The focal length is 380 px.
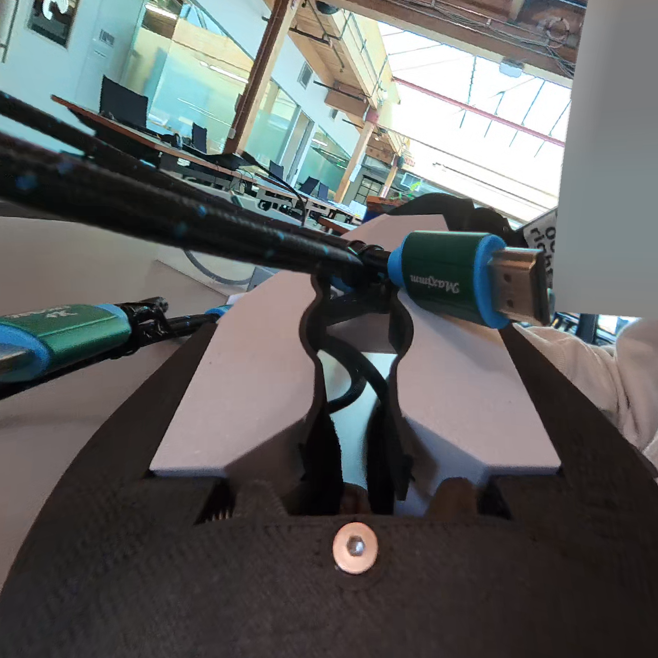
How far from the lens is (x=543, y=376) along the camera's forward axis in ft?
0.252

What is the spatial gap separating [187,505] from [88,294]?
330 mm

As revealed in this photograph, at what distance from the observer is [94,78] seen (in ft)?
15.209

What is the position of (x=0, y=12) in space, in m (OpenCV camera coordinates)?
(-3.095, -3.029, 3.584)

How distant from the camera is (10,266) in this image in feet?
1.074

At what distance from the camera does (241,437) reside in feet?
0.235

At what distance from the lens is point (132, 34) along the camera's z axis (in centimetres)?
469.9

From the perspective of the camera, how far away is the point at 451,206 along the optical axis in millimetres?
211

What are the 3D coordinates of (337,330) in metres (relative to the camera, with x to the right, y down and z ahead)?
(0.005, 0.000, 0.170)

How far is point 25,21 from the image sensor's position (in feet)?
12.349

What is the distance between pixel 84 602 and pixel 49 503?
0.018 metres

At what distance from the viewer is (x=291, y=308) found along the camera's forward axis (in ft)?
0.326

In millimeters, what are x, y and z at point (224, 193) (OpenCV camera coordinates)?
(-873, -1187, 3275)

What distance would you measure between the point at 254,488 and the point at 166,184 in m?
0.048

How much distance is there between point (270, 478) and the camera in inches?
2.83

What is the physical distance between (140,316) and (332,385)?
0.256 m
